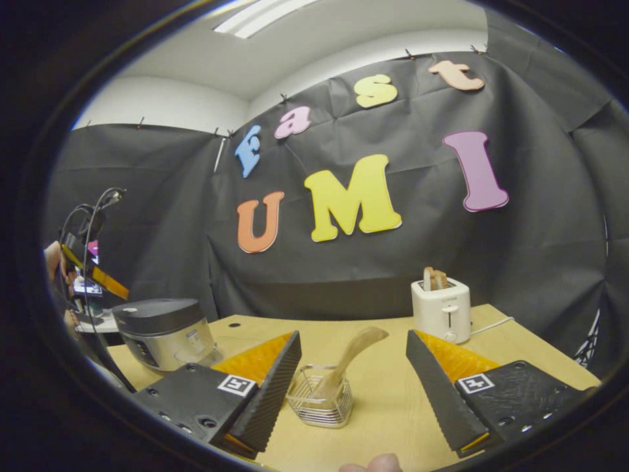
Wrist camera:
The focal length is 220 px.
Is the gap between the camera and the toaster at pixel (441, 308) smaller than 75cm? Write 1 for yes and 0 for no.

1

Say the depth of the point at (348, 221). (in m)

about 0.739m

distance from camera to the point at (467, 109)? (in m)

about 0.494m

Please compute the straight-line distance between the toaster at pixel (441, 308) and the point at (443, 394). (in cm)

about 39.1cm

